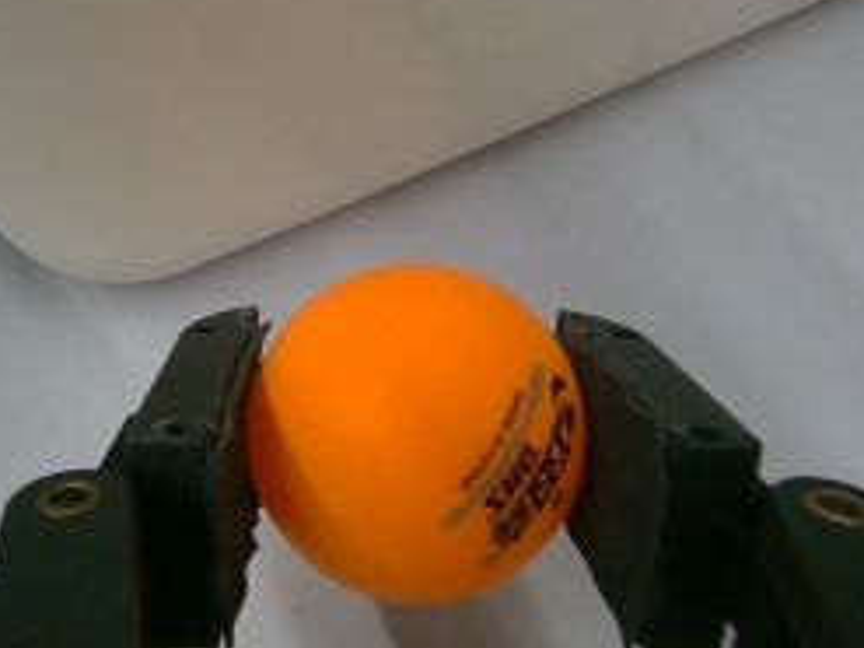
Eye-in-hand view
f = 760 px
> To grasp the orange ping-pong ball, what opening width is needed, in cm? A rough figure will do.
~3 centimetres
> Please give distance of the orange ping-pong ball at (407, 425) from the white plastic bin at (292, 50). I need it in cm. A rough figure will do.
~8 centimetres
> In this image, which is closer: the orange ping-pong ball or the white plastic bin?
The orange ping-pong ball
